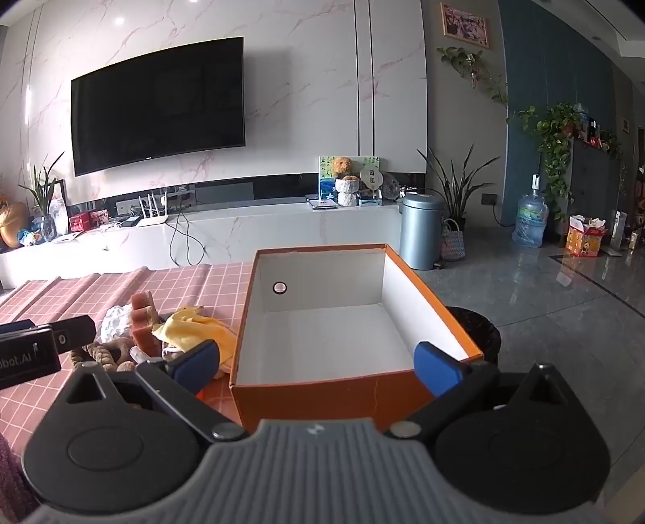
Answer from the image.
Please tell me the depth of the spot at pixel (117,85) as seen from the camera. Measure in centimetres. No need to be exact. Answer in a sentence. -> Relative to the camera, the spot at pixel (117,85) sits at a depth of 129 cm.
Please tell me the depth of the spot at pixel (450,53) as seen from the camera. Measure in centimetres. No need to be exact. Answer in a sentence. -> Along the camera's viewing axis, the spot at pixel (450,53) is 159 cm out.
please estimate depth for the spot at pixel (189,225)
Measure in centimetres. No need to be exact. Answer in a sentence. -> The distance from the camera to the spot at pixel (189,225) is 159 cm.
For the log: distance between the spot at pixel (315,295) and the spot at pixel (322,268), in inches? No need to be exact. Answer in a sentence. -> A string stretched from the spot at pixel (315,295) to the spot at pixel (322,268) would measure 2 in.
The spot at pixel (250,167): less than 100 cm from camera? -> no
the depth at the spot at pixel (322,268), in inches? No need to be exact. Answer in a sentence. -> The range from the camera to the spot at pixel (322,268) is 19 in.
